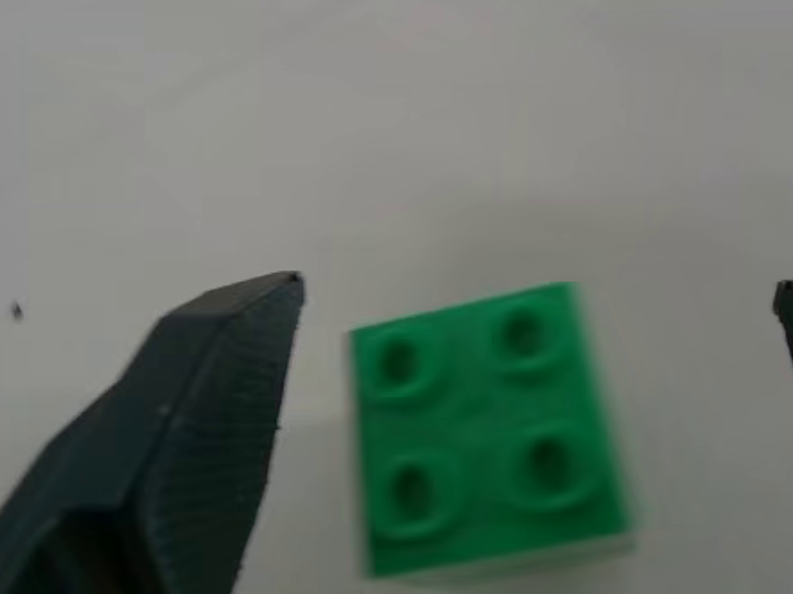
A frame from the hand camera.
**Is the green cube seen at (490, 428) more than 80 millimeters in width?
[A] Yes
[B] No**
[B] No

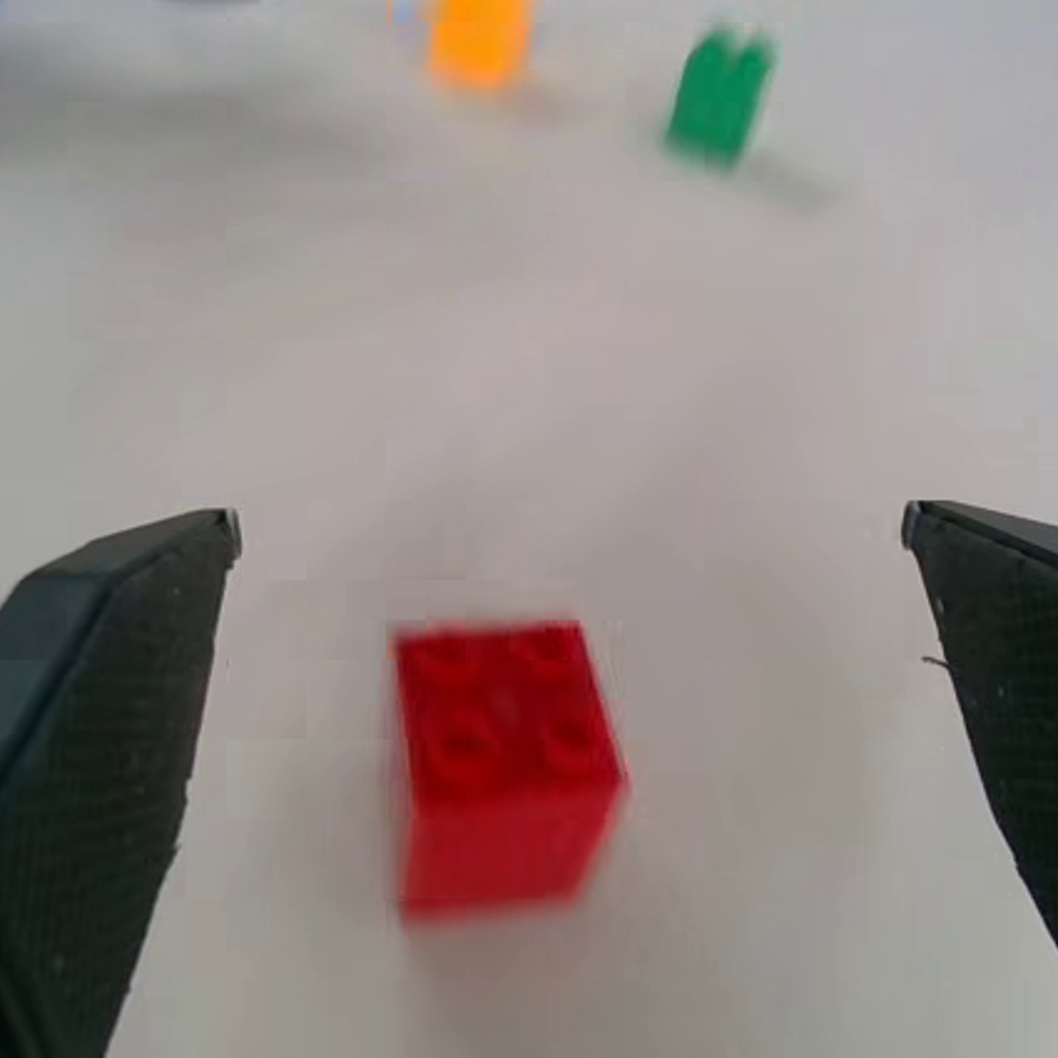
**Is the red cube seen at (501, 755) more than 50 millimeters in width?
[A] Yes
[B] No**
[B] No

